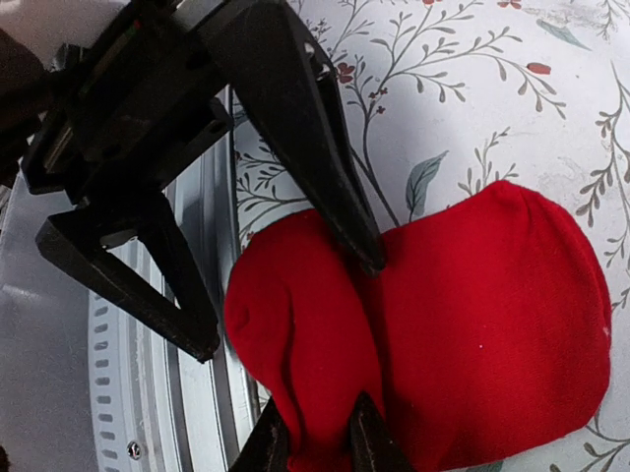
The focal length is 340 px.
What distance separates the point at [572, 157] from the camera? 97 mm
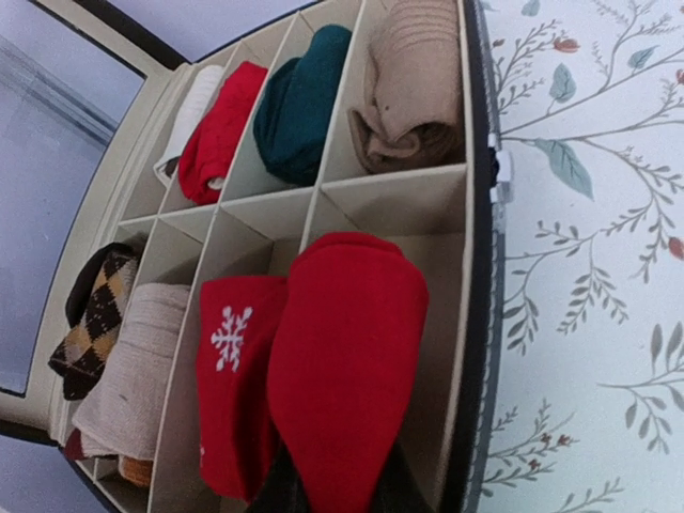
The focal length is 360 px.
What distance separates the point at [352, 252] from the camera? 88 mm
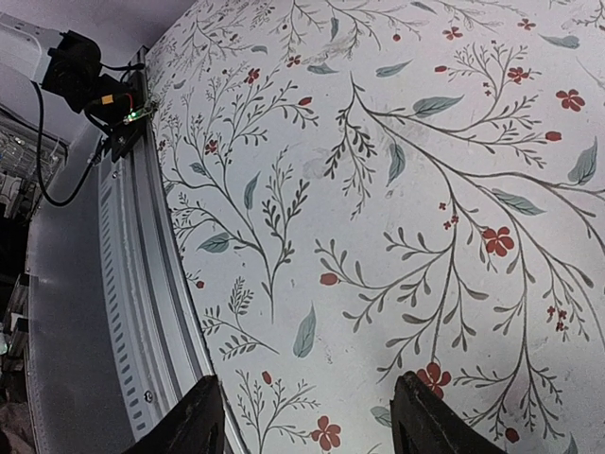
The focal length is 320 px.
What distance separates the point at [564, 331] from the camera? 105 mm
